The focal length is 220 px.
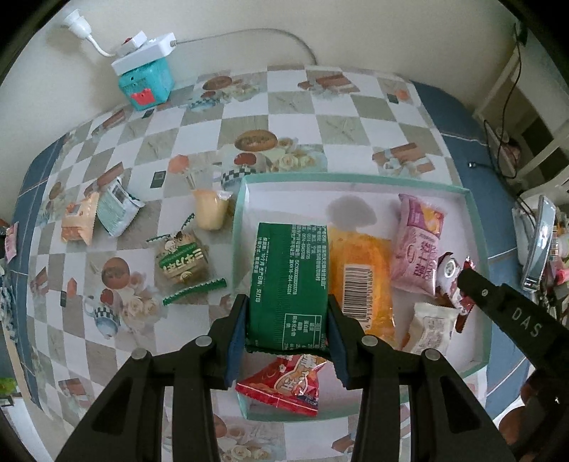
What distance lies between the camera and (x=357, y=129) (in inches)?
10.29

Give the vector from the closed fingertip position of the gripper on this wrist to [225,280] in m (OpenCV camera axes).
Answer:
(-0.057, 0.001, 0.078)

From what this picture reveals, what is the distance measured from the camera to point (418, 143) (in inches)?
10.16

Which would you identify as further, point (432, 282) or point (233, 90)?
point (233, 90)

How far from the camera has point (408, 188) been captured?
0.221 metres

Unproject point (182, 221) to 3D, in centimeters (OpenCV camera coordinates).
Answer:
(-11.3, -2.6, 22.5)

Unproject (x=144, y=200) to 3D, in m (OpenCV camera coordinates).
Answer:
(-0.176, -0.056, 0.233)

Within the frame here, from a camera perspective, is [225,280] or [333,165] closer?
[225,280]

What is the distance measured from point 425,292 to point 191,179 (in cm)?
28.7

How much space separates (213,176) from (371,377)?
0.247m

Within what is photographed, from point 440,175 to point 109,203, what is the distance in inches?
17.55

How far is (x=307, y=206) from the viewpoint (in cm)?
22.6

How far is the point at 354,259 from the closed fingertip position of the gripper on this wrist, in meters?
0.071

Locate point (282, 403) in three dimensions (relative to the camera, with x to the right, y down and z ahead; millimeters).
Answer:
(-1, 135, 150)

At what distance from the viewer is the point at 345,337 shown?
8.0 cm

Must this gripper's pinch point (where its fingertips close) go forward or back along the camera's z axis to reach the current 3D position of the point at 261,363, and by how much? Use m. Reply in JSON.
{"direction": "forward", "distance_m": 0.055}

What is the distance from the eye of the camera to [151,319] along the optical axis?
196 mm

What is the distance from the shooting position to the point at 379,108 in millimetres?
277

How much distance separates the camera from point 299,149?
0.250m

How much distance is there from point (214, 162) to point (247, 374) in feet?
0.784

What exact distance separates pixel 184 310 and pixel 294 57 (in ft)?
1.458

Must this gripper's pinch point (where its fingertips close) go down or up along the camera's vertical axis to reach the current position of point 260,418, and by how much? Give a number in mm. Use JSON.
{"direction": "down", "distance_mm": 118}

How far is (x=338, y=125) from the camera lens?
0.263 m

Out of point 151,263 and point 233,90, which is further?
point 233,90

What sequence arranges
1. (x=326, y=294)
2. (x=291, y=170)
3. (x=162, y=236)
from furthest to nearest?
(x=291, y=170), (x=162, y=236), (x=326, y=294)

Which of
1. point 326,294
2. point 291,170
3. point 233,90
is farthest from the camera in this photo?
point 233,90

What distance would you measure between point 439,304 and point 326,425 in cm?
17.7
